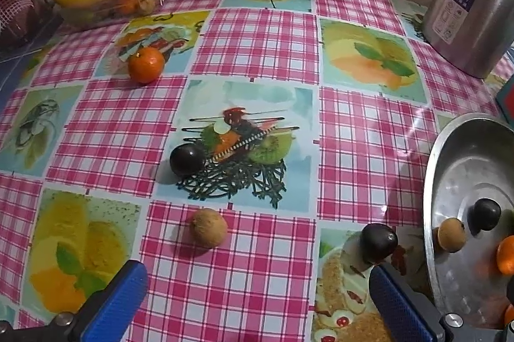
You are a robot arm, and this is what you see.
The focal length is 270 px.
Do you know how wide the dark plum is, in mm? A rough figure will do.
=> 27mm
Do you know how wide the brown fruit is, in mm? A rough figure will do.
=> 24mm
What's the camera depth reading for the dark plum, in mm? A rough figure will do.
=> 182mm
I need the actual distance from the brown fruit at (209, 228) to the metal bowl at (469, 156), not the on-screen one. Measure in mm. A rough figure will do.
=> 246mm
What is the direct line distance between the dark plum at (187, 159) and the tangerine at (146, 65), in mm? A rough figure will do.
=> 110mm
